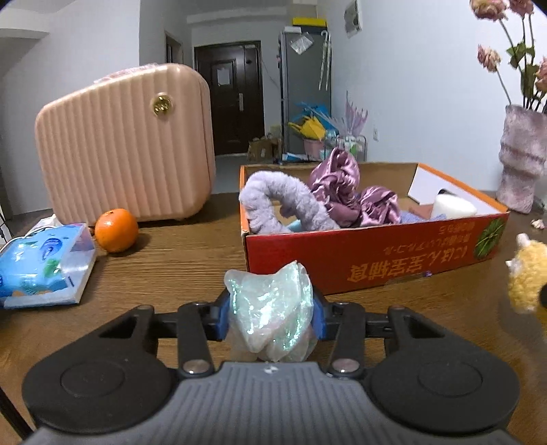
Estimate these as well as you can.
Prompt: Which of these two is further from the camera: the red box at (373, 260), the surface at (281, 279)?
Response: It's the red box at (373, 260).

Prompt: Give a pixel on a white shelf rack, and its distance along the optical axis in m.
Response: I can't tell, because I don't see any white shelf rack.

